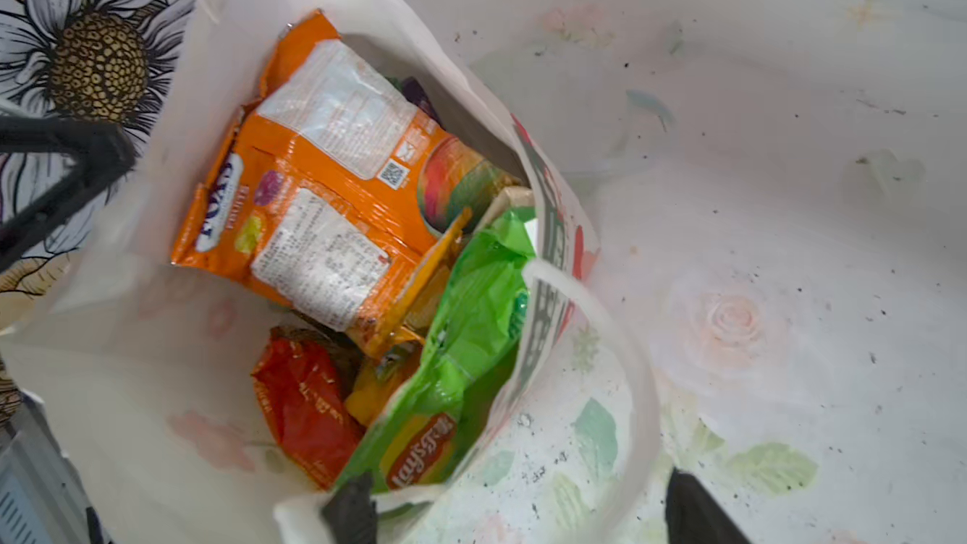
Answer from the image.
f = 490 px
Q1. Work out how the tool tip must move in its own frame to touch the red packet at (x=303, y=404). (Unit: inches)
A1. 4.0in to the left; 3.6in down; 4.5in forward.

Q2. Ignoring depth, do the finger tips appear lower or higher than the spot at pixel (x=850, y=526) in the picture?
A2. Higher.

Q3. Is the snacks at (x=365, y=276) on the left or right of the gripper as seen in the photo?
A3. Left.

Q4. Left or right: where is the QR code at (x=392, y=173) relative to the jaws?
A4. Left.

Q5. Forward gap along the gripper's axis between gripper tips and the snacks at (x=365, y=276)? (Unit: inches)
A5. ~5.4in.

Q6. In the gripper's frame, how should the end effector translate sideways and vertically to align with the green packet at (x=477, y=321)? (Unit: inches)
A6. 0.6in to the left; 1.5in down.

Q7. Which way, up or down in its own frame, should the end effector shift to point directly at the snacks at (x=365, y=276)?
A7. Down.

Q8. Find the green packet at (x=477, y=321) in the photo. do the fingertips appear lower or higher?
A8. Lower.

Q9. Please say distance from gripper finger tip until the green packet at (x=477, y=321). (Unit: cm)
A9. ~11.1cm.

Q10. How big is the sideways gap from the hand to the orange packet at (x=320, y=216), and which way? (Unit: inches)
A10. 3.7in to the left.

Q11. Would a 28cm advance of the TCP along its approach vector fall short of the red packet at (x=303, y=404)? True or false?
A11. False.

